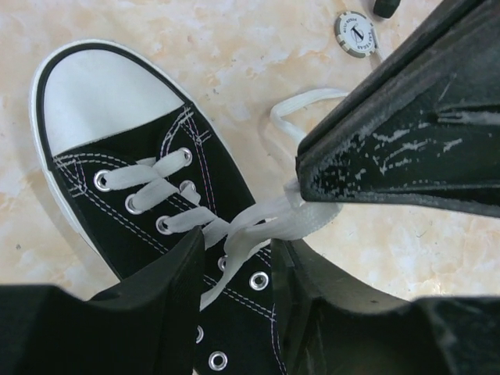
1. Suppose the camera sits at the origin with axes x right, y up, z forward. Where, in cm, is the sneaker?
(-4.4, 0.5, 15.0)
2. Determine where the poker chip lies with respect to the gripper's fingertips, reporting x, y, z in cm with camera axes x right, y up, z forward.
(9.1, 15.0, 12.3)
